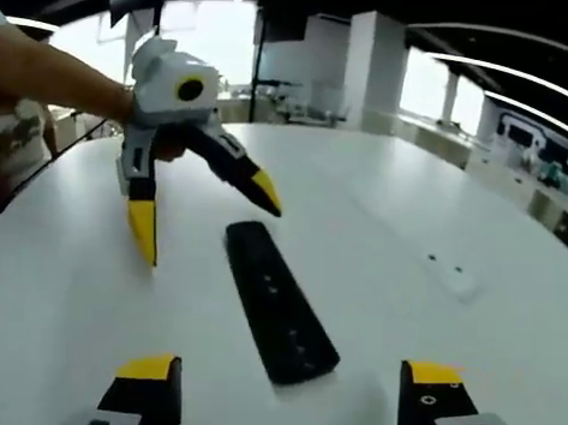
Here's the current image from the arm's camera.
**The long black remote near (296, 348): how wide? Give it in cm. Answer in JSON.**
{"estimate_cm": 4.0}

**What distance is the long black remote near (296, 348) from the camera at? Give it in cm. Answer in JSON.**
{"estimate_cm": 13.9}

